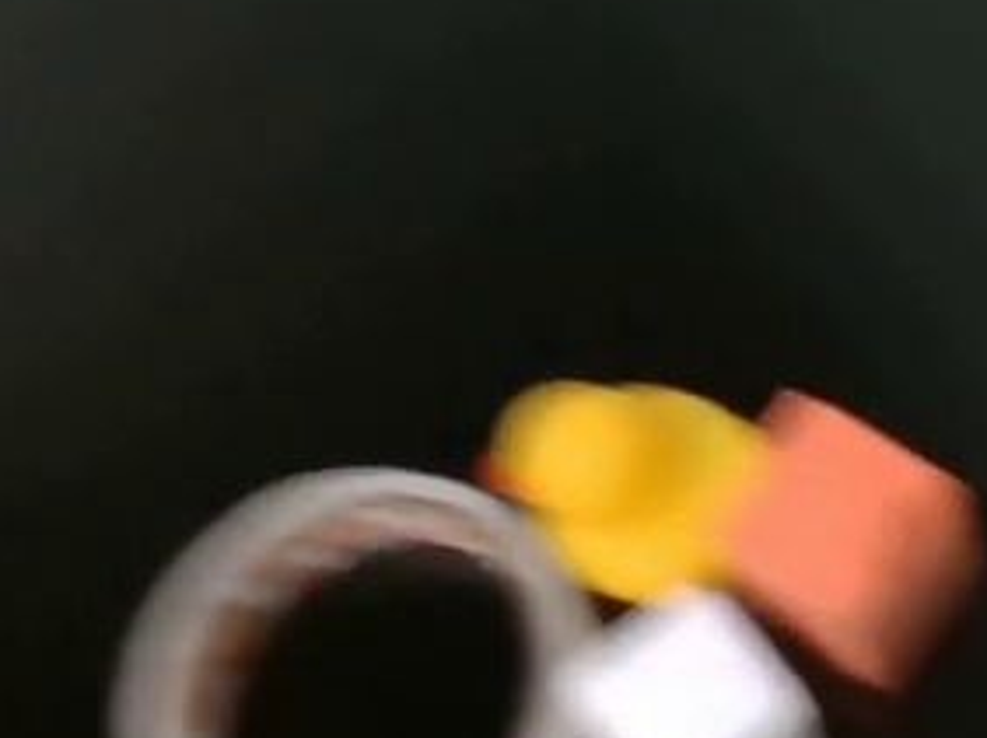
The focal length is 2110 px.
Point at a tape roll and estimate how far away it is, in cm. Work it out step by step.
Pixel: (292, 536)
Endpoints: (109, 711), (550, 702)
Size in the image = √((550 − 109)² + (711 − 702)²) = 441 px
Actual size ≈ 9.2 cm
Distance = focal length × actual size / size in the image = 2110 × 9.2 / 441 = 44.0 cm
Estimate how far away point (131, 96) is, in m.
0.532
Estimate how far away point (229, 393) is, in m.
0.483
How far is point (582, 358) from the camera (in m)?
0.481
